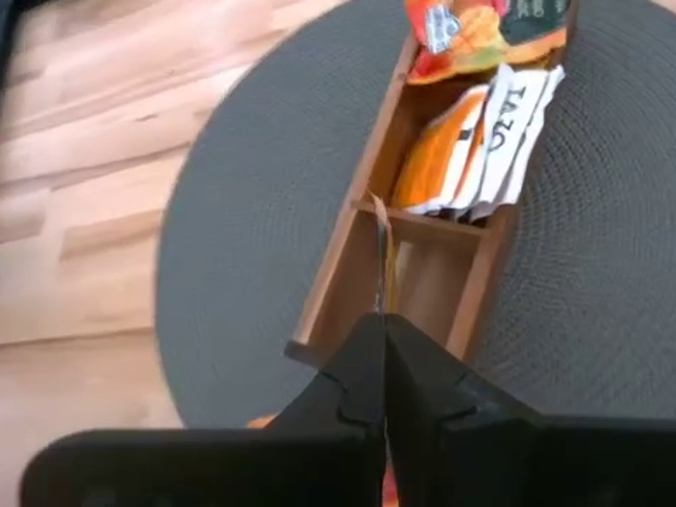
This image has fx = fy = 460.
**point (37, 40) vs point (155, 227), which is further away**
Point (37, 40).

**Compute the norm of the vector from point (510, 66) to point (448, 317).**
5.0 inches.

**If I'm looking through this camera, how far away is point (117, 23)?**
17.8 inches.

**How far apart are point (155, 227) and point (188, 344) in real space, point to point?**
3.9 inches.

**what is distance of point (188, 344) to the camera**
12.0 inches.

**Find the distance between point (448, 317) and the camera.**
9.4 inches.

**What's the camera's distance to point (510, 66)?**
8.4 inches.

